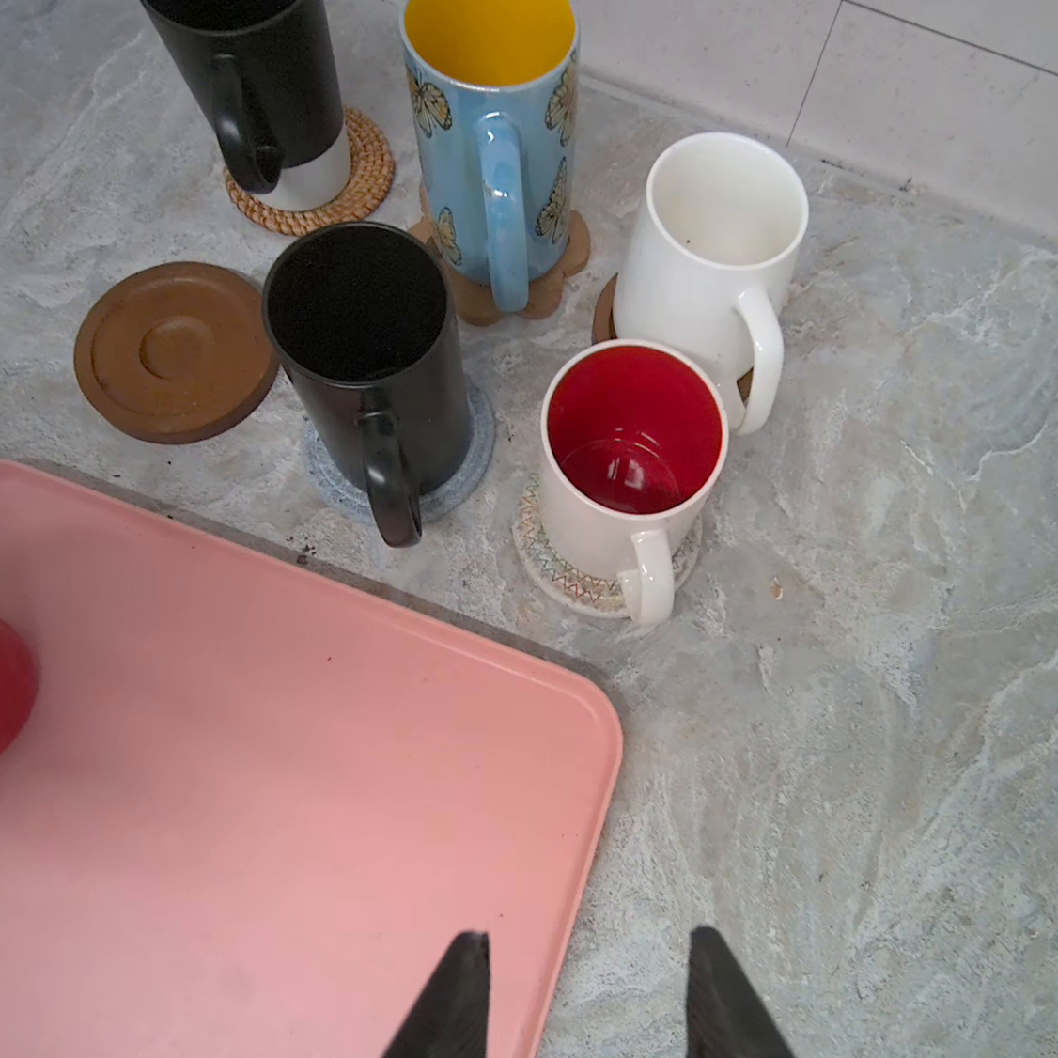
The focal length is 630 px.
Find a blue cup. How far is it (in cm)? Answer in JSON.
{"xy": [490, 53], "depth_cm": 33.5}
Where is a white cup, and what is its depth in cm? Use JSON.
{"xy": [722, 217], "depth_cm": 35.7}
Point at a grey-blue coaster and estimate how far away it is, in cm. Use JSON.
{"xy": [339, 490], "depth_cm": 35.2}
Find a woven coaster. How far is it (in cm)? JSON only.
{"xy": [371, 158], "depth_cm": 42.3}
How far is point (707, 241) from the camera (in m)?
0.373
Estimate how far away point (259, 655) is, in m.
0.327
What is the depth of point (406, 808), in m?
0.311
